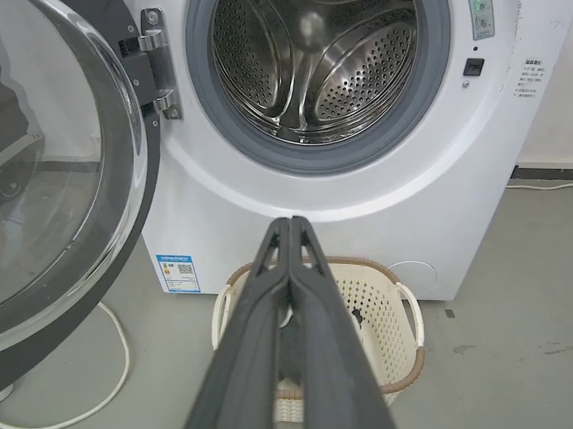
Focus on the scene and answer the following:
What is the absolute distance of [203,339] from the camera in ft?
2.086

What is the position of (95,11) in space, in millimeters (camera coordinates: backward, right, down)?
(-315, -188, -201)

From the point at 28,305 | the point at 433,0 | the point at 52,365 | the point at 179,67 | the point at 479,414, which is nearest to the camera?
the point at 28,305

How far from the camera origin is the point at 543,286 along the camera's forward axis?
0.708m

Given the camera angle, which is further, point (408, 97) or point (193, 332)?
point (193, 332)

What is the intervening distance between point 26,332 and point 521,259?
0.944 meters

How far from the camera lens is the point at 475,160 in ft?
1.499

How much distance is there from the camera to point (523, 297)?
2.255 feet

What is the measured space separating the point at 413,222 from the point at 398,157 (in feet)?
0.394

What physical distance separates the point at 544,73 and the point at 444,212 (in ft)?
0.761

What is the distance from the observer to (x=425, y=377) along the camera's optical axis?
0.563m

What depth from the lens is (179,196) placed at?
0.532m

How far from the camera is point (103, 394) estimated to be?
1.835 feet

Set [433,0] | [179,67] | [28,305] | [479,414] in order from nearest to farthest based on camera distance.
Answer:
1. [28,305]
2. [433,0]
3. [179,67]
4. [479,414]

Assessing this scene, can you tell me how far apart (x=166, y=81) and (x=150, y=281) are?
48.6 cm

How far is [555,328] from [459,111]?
0.522 m

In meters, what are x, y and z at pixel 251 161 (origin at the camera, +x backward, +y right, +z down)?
(-0.508, -0.055, -0.083)

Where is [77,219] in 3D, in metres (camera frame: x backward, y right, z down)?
(-0.364, -0.231, 0.006)

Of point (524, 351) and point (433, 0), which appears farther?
point (524, 351)

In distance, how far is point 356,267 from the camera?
22.95 inches

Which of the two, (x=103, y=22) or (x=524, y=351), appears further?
(x=524, y=351)

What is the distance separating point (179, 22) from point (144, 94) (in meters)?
0.100

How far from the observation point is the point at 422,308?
67.7 centimetres
